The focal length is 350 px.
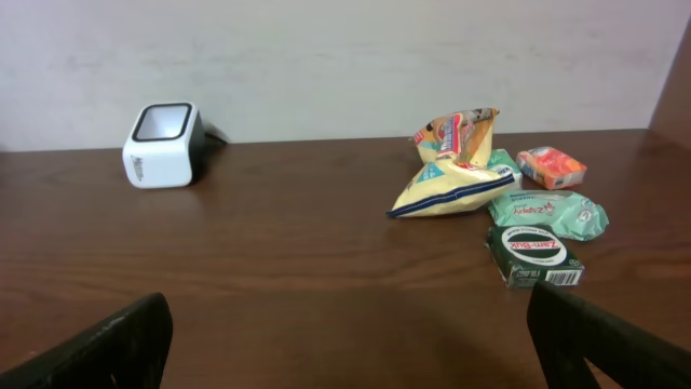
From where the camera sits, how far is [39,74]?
551 mm

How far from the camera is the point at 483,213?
412mm

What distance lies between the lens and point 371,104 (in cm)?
58.9

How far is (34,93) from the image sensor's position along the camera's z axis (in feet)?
1.858

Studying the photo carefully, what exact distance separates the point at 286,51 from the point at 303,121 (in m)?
0.116

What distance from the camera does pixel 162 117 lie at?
0.500 meters

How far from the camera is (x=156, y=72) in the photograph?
1.811 ft

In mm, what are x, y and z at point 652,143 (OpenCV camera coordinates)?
(507, -81, 566)

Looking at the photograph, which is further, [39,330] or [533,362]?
[39,330]

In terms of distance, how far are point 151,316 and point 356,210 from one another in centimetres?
35.1

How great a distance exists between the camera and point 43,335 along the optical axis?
29.0 centimetres

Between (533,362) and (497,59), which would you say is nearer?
(533,362)

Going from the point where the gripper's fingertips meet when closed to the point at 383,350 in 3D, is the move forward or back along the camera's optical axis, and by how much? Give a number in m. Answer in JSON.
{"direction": "forward", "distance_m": 0.171}

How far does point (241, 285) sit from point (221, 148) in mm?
340

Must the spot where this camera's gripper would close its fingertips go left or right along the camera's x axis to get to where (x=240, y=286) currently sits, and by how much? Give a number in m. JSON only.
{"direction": "left", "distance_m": 0.095}

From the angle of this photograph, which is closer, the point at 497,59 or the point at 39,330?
the point at 39,330

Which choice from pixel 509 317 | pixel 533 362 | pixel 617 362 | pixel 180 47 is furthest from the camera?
pixel 180 47

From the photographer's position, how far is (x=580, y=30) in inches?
21.42

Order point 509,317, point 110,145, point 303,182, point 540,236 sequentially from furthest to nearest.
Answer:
point 110,145
point 303,182
point 540,236
point 509,317

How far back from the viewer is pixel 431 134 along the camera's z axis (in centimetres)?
49.2

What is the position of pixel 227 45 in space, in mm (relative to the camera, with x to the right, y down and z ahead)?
(-176, -225, 534)

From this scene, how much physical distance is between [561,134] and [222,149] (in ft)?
1.927

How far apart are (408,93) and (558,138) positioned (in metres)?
0.269

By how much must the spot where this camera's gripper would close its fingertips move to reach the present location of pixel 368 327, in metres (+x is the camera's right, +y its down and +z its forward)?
(0.022, 0.075, 0.190)

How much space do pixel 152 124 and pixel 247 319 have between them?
0.337 meters

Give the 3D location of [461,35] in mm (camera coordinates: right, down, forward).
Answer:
(185, -244, 539)

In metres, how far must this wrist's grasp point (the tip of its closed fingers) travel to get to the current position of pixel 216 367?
0.212
